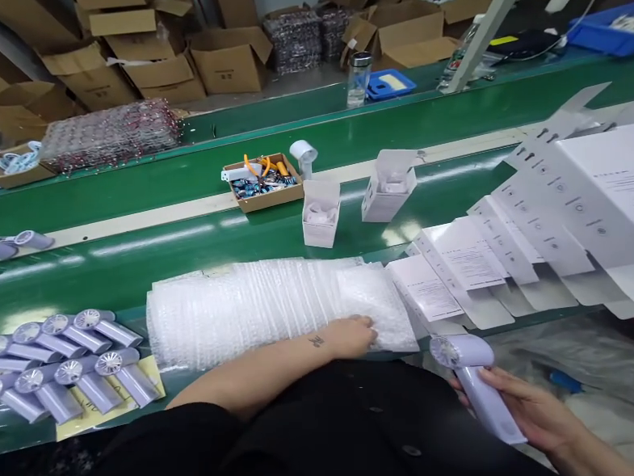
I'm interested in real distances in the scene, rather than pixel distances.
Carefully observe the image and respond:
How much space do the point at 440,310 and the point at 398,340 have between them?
0.372ft

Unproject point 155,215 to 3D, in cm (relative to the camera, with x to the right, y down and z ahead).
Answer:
(-50.6, -9.5, 73.7)

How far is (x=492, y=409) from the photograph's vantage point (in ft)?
1.151

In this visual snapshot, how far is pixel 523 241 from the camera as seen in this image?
1.444ft

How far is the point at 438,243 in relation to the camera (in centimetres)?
52.3

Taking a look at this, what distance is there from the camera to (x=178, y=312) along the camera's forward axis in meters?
0.502

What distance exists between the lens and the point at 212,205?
73.3 centimetres

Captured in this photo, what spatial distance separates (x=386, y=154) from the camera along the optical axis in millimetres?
550

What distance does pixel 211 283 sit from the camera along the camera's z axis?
0.539m

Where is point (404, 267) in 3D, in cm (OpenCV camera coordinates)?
(18.0, 8.2, 56.3)

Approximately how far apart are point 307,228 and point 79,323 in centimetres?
58.2

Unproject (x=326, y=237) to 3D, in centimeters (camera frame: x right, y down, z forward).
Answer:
(1.9, -0.1, 59.4)

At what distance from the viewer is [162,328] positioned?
1.634 feet

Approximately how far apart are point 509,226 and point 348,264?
1.007 ft

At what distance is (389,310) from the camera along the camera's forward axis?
54.5 centimetres

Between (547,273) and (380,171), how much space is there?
0.373 m

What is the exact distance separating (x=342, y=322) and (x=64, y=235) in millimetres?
902

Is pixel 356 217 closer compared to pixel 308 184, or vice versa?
pixel 308 184

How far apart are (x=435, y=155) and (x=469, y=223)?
43.9 cm
